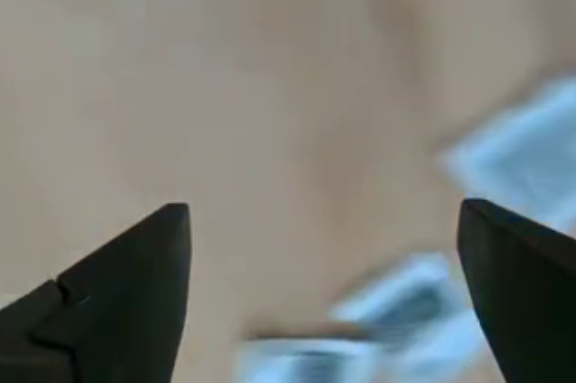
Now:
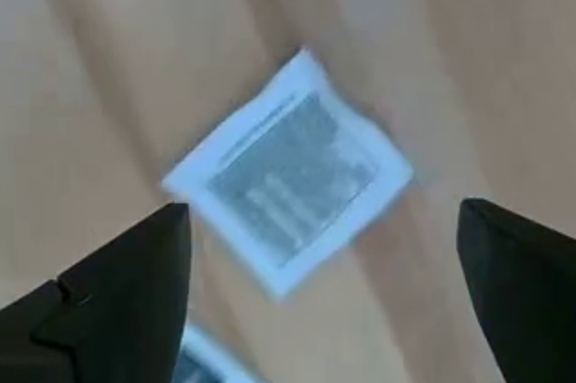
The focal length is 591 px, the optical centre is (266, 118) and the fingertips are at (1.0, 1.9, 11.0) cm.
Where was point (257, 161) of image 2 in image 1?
[516, 149]
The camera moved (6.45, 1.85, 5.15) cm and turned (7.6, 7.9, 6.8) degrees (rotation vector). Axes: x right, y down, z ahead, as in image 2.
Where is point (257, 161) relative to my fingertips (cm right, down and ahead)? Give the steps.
In image 1: (516, 149)
Lens distortion: small
With the camera's turn undone = (516, 149) rotated by (-7.6, -7.9, -6.8) degrees = (434, 201)
Parallax in x = 434 − 257 = 177 px
Pixels from centre = 434 − 266 = 168 px
Depth = (focal length × move right − pixels from centre × move ahead) / parallax = (591 × 6.45 − 168 × 5.15) / 177 = (3811.95 − 865.2) / 177 = 2946.75 / 177 = 16.6 cm
Right of the camera = (x − centre x) × depth / focal length = (257 − 266) × 16.6 / 591 = -0.3 cm
Down from the camera = (y − centre y) × depth / focal length = (161 − 118) × 16.6 / 591 = 1.2 cm
From the fingertips = (right, down, depth) − fingertips = (-0.3, 1.2, 16.6) − (1.0, 1.9, 11.0) = (-1.3, -0.7, 5.6) cm
Is that point where the fingertips would close? no
